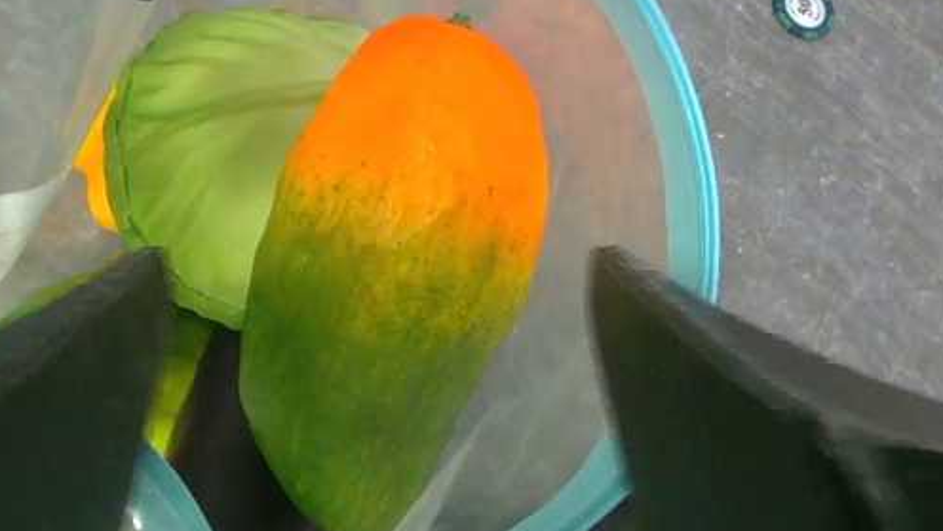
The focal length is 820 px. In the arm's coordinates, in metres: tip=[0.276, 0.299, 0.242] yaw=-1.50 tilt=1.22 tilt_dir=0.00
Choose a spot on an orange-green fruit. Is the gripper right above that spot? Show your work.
Orange-green fruit: at (400, 242)
Spot straight below the gripper: (364, 275)
Offset right in the picture ≈ 0.006 m
Offset up in the picture ≈ 0.006 m
Picture right, in the arm's axes = (cos(yaw), sin(yaw)) = (cos(-1.50), sin(-1.50)) = (0.071, -0.997)
Picture up, in the arm's axes = (-sin(yaw), cos(yaw)) = (0.997, 0.071)
Move = offset right × picture right + offset up × picture up = 0.006 × (0.071, -0.997) + 0.006 × (0.997, 0.071) = (0.006, -0.006) m
New position = tip + move = (0.276, 0.299) + (0.006, -0.006) = (0.282, 0.293) m
Length of the move = √(0.006² + (-0.006)²) = 0.008 m
Lined up (within 0.02 m)? 0.008 < 0.02, so yes
